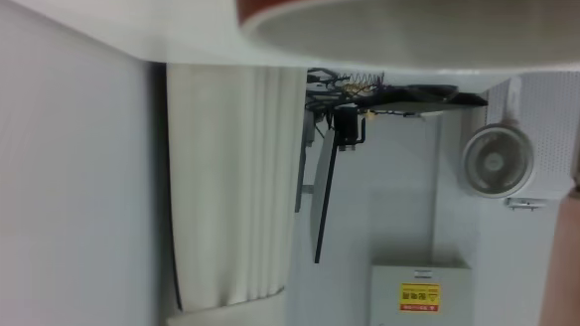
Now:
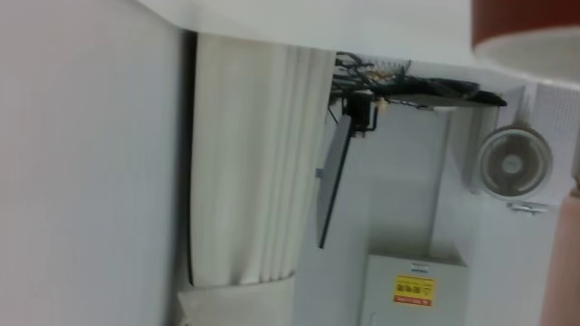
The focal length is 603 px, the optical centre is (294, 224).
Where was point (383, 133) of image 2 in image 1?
[373, 144]
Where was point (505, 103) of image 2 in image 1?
[486, 103]
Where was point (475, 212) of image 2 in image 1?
[473, 214]
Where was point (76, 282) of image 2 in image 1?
[54, 316]
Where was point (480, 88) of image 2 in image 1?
[459, 90]
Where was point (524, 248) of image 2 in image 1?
[526, 246]
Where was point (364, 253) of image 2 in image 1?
[367, 265]
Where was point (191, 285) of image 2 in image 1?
[180, 311]
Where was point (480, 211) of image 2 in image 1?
[478, 212]
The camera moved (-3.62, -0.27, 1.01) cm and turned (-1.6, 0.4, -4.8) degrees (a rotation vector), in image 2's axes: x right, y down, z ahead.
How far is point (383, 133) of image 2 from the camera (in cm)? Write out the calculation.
In image 1: (373, 144)
Lens distortion: small
Without the rotation = (373, 144) rotated by (1.6, -0.4, 4.8) degrees = (376, 134)
Parallax in x = 376 - 383 = -7 px, too small to triangulate
Estimated depth ≈ 420.2 cm
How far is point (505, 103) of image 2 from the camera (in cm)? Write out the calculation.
In image 1: (486, 103)
Lens distortion: small
Without the rotation = (486, 103) rotated by (1.6, -0.4, 4.8) degrees = (493, 102)
Parallax in x = 493 - 505 = -12 px
Pixels from centre = 493 - 294 = 199 px
Depth = (focal length · move right - pixels from centre · move ahead) / parallax = (603 · (-3.62) - 199 · 1.01) / (-12) = (-2182.86 - 200.99) / (-12) = -2383.85 / (-12) = 198.7 cm
